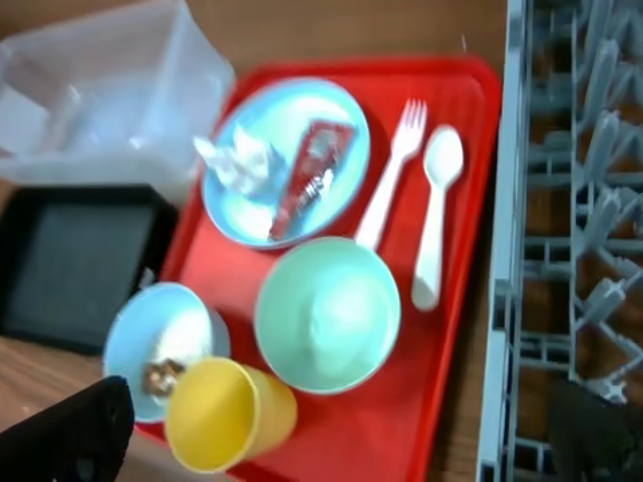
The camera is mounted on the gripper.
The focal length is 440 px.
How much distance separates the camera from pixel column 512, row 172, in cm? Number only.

25.9

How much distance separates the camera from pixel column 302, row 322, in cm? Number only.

37.9

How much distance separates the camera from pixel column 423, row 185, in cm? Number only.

38.6

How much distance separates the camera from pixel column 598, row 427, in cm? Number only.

7.5

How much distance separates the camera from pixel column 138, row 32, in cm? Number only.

51.2

